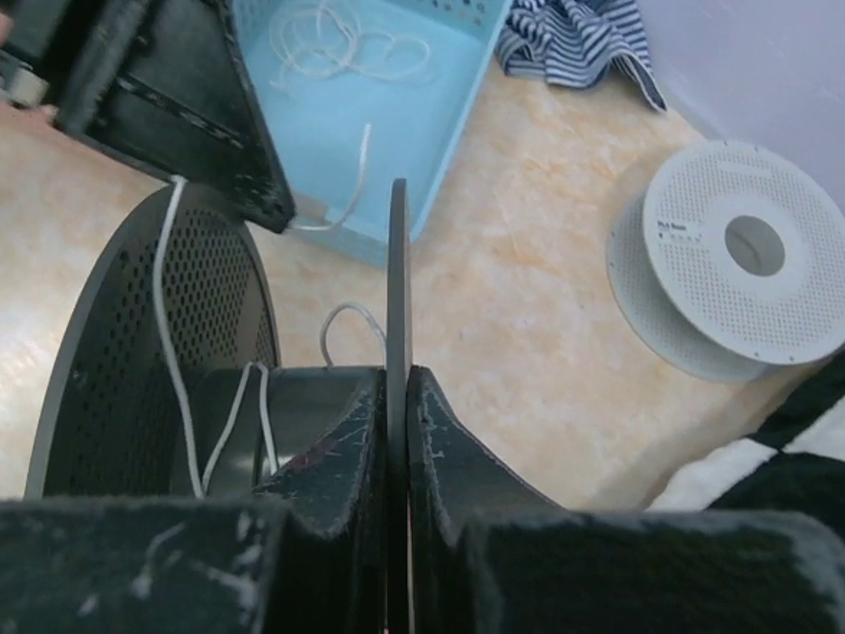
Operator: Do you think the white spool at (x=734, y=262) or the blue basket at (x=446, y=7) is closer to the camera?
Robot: the white spool
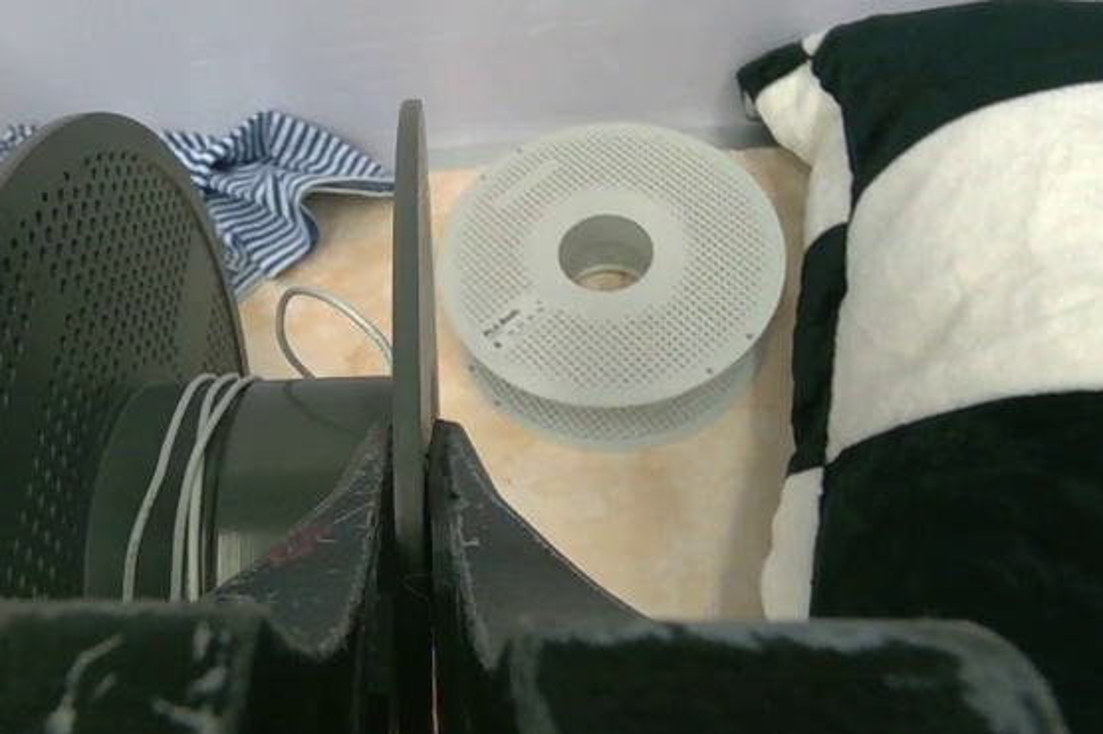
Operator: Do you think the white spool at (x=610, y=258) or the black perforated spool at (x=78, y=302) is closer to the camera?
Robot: the black perforated spool
